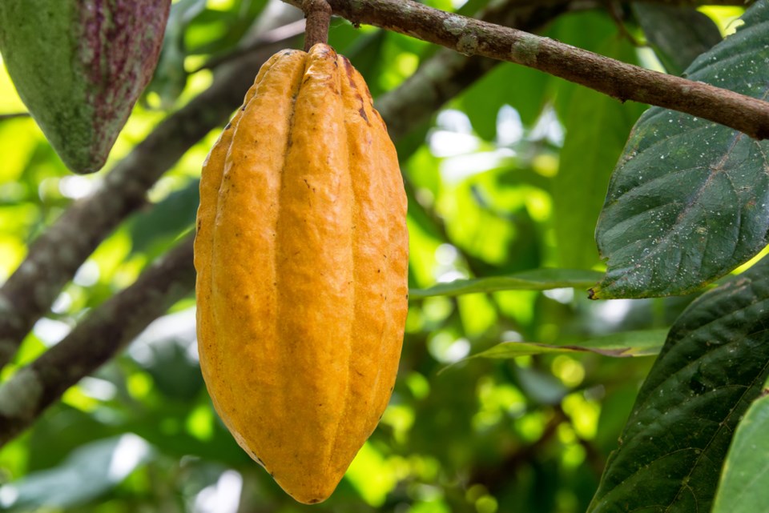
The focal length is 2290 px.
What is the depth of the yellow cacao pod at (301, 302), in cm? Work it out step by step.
Edge pixels: (313, 45), (313, 505)
Real span ≈ 17.1 cm
Apparent span = 505 - 45 = 460 px
Distance from the camera = focal length × real span / apparent span = 2290 × 17.1 / 460 = 85.1 cm
